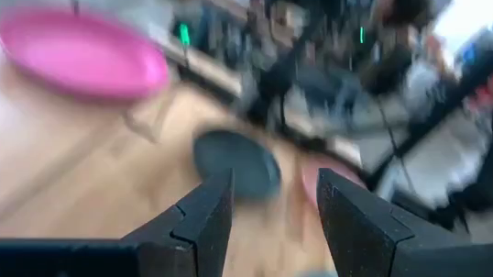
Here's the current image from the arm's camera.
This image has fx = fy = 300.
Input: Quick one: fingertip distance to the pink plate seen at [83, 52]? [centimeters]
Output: Around 40.4 centimeters to the pink plate seen at [83, 52].
